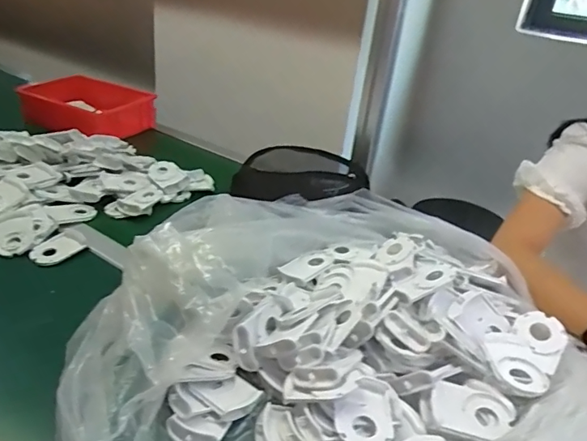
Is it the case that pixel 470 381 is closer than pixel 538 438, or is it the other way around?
pixel 538 438

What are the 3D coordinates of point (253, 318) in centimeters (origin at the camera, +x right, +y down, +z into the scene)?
(-4.5, 11.1, 56.3)

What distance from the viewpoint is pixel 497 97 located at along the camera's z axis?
167.1 cm

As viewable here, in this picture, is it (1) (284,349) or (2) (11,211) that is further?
(2) (11,211)

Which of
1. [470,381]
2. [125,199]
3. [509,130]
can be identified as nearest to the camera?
[470,381]

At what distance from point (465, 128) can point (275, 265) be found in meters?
1.258

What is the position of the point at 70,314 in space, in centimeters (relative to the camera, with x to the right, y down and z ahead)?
(-29.8, 12.5, 65.0)

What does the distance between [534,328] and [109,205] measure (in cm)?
67.5

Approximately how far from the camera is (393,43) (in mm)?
861

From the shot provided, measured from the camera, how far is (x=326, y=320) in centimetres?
59.2

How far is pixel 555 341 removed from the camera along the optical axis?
0.615 meters

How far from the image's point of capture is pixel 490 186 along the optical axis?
1.877m

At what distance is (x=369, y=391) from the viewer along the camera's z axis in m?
0.533

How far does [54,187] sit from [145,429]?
532 mm

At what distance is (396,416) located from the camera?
1.725 feet

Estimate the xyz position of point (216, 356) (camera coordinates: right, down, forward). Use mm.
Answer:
(-92, 162, 590)

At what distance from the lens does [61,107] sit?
1.130m

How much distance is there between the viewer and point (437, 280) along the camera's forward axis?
654 mm

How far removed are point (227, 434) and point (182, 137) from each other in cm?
88.0

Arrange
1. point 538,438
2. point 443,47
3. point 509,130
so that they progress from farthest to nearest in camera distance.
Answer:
point 509,130
point 443,47
point 538,438

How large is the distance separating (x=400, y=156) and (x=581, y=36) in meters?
0.648

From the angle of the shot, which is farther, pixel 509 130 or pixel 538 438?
pixel 509 130

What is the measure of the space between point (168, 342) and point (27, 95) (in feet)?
2.792
